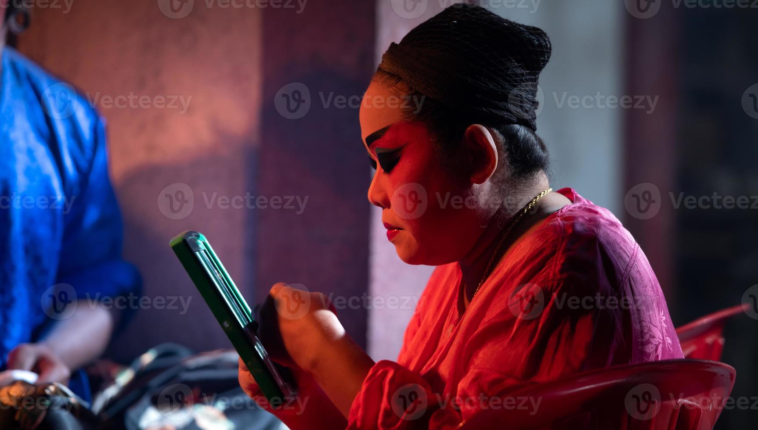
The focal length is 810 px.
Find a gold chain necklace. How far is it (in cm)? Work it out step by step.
Position in the image: (506, 235)
Edges: (471, 299), (549, 188)
Size in pixels = sqrt((549 - 471)**2 + (299 - 188)**2) = 136 px
Actual size ~ 13.5 cm
Distance from the camera = focal length * actual size / size in pixels = 810 * 13.5 / 136 = 80.4 cm
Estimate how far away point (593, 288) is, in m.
0.69
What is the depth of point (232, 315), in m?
0.77
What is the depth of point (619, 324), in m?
0.70
